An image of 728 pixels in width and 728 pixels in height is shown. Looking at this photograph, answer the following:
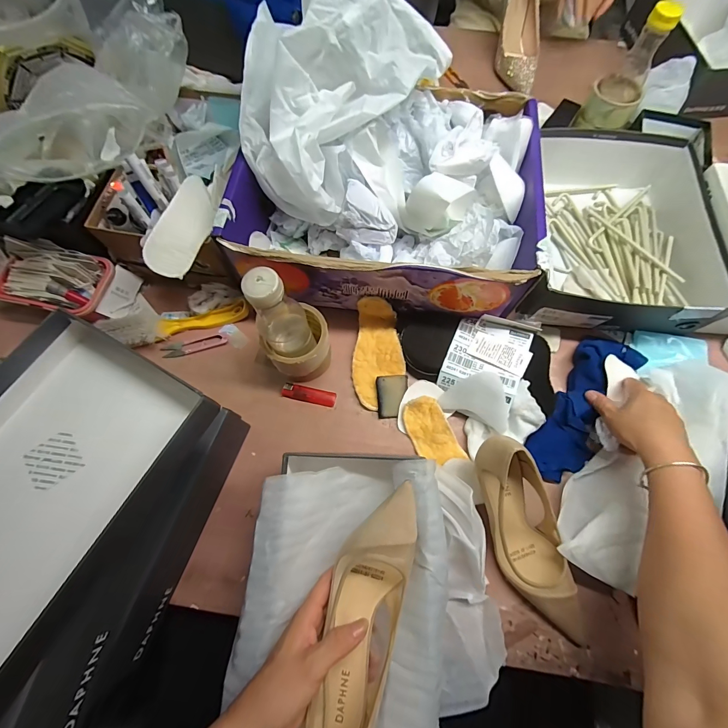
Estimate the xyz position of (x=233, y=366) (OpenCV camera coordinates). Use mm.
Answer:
(-194, 4, 515)

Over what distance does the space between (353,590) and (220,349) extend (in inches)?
14.60

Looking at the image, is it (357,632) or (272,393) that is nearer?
(357,632)

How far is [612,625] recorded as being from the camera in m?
0.406

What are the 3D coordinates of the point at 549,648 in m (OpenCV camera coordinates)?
(0.212, 0.325, 0.396)

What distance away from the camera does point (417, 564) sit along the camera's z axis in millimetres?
348

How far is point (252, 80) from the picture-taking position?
0.431m

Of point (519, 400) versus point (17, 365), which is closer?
point (17, 365)

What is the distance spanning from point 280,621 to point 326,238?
1.645 feet

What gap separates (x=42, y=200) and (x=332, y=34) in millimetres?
426

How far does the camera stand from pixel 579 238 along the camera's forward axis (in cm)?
57.3

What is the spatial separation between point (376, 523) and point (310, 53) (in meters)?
0.523

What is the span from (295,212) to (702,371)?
0.598 metres

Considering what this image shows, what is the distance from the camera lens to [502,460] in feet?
1.203

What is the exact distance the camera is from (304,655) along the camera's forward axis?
29.3 cm

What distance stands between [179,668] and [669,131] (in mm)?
1153

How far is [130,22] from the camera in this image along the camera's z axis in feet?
1.517

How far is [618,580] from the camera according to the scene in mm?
390

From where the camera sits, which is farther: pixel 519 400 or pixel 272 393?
pixel 272 393

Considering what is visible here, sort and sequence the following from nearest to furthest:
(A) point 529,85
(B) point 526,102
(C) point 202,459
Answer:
(C) point 202,459 → (B) point 526,102 → (A) point 529,85

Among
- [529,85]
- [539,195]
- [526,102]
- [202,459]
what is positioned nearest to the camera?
[202,459]

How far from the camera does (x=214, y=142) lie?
0.617m

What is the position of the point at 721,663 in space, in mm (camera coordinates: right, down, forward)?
(255, 214, 247)
